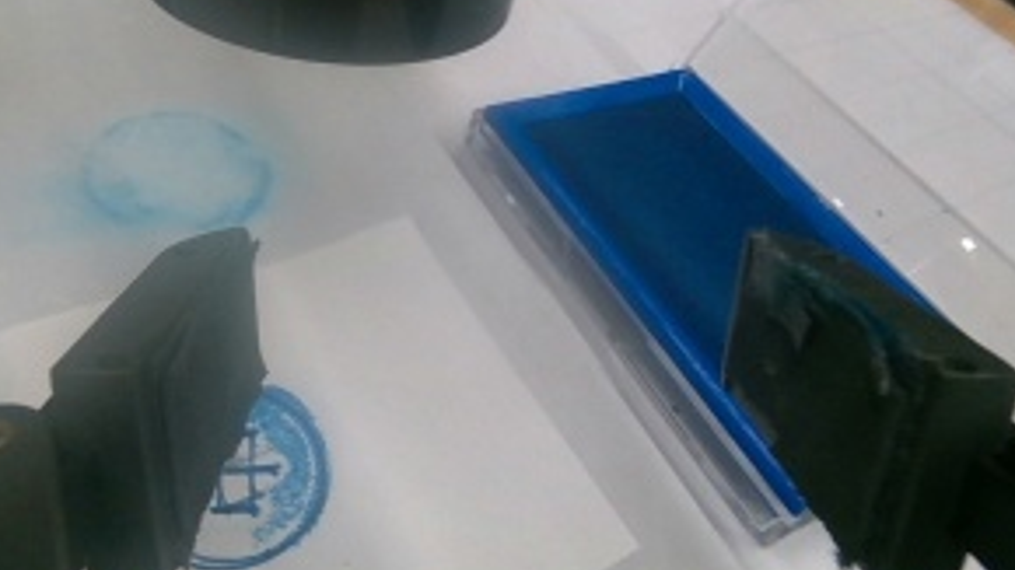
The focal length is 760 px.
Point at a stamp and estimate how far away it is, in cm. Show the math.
Location: (271, 494)
Edge pixels: (241, 568), (306, 406)
Apparent span = √((306 - 241)² + (568 - 406)²) = 175 px
Actual span ≈ 3.6 cm
Distance from the camera = focal length · actual span / apparent span = 760 · 3.6 / 175 = 15.6 cm
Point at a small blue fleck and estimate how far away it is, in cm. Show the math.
Location: (180, 169)
Edge pixels: (85, 161), (270, 178)
Apparent span = √((270 - 85)² + (178 - 161)²) = 186 px
Actual span ≈ 4.8 cm
Distance from the camera = focal length · actual span / apparent span = 760 · 4.8 / 186 = 19.6 cm
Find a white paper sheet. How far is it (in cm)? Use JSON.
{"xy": [467, 526], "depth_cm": 15.9}
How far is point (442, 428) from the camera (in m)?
0.172
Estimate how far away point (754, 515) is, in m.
0.169
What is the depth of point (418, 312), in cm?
19.1
